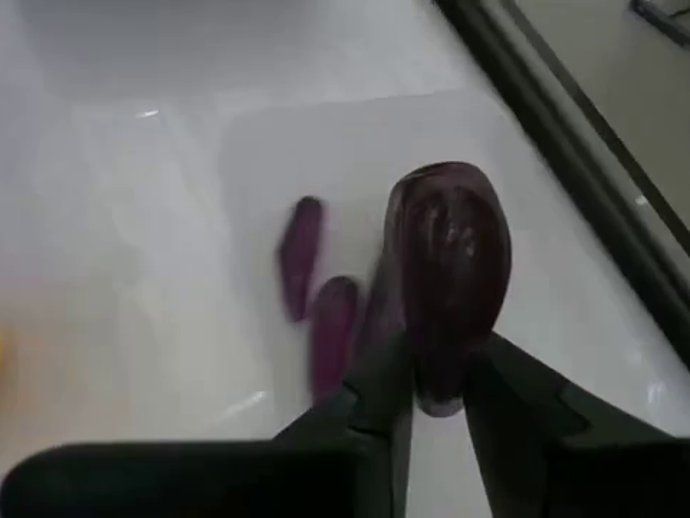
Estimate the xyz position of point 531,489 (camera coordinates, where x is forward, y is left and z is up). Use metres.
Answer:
(0.063, -0.026, -0.033)

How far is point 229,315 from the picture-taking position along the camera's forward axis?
21.5 centimetres

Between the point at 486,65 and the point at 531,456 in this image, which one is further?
the point at 486,65

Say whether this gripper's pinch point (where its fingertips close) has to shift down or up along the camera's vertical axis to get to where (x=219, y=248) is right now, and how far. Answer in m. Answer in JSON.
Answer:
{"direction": "up", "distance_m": 0.024}

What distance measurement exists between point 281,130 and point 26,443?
178 millimetres

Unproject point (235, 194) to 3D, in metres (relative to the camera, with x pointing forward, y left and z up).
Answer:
(0.238, 0.054, 0.032)

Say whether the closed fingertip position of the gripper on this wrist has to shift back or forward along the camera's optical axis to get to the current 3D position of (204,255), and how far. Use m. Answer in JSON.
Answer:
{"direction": "forward", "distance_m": 0.116}

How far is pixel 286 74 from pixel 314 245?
11.4cm

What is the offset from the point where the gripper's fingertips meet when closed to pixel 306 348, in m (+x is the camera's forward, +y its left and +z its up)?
(0.105, 0.038, -0.021)

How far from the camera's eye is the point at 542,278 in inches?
9.70

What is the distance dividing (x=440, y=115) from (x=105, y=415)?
23.0 centimetres

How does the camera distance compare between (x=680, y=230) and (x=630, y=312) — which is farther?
(x=680, y=230)

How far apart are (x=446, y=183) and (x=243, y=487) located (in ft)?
0.171

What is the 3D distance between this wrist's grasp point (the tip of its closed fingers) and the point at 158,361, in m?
0.139

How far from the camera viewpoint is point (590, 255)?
257mm

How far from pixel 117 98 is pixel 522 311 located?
0.236 metres

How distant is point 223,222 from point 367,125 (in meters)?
0.099

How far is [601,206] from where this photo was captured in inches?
10.14

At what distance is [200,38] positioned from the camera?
10.74 inches

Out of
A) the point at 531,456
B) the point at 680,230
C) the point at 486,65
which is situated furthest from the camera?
the point at 680,230

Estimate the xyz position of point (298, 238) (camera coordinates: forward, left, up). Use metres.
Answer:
(0.222, 0.021, 0.010)

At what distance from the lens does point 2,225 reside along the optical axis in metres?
0.215

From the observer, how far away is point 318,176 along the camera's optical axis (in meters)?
0.250

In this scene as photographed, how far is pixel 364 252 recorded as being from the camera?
236mm

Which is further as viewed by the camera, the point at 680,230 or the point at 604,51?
the point at 604,51

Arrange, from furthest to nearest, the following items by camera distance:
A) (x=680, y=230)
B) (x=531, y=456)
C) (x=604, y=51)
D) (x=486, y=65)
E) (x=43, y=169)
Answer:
1. (x=604, y=51)
2. (x=680, y=230)
3. (x=486, y=65)
4. (x=43, y=169)
5. (x=531, y=456)

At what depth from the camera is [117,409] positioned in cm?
19.3
